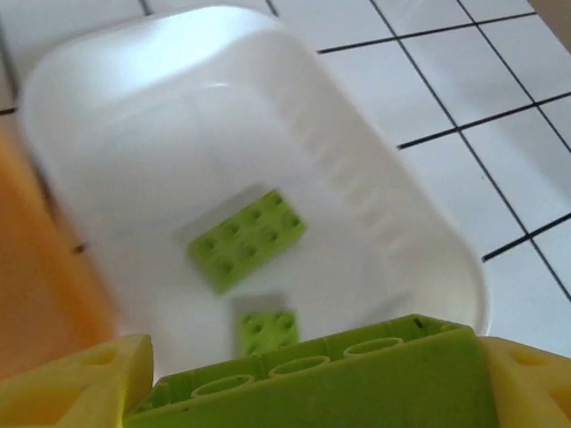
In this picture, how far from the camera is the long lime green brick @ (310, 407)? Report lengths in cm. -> 7.0
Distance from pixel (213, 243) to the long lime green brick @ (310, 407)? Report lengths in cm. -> 18.5
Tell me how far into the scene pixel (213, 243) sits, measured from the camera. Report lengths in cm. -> 24.9
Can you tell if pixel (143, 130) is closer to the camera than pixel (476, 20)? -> Yes.
